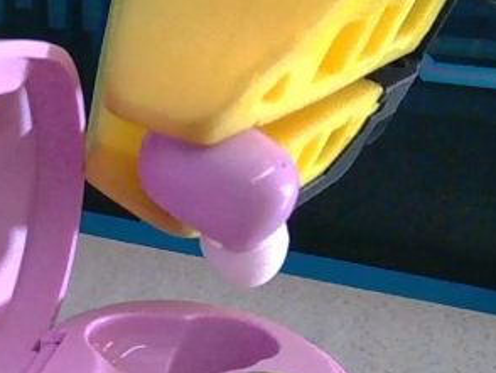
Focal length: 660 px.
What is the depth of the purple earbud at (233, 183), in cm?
8.2
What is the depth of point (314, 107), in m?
0.106
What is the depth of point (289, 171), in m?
0.082
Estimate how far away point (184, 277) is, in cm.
66.5
